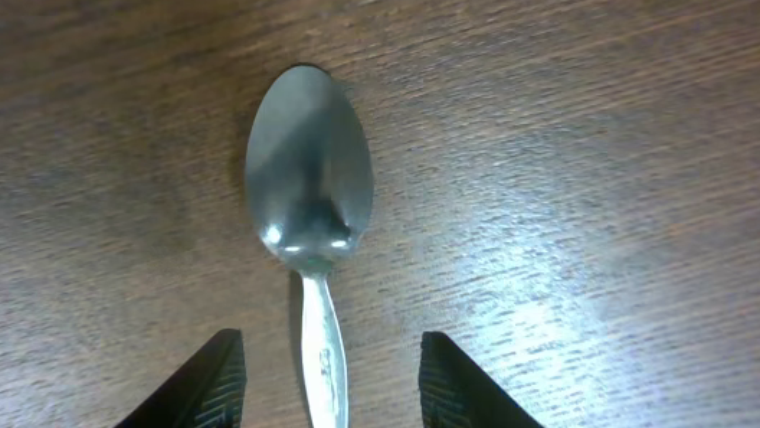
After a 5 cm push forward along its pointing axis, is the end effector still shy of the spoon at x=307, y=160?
no
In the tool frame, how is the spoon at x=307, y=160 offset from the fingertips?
0.4 cm to the left / 3.3 cm up / 2.3 cm forward
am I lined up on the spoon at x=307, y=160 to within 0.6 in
no
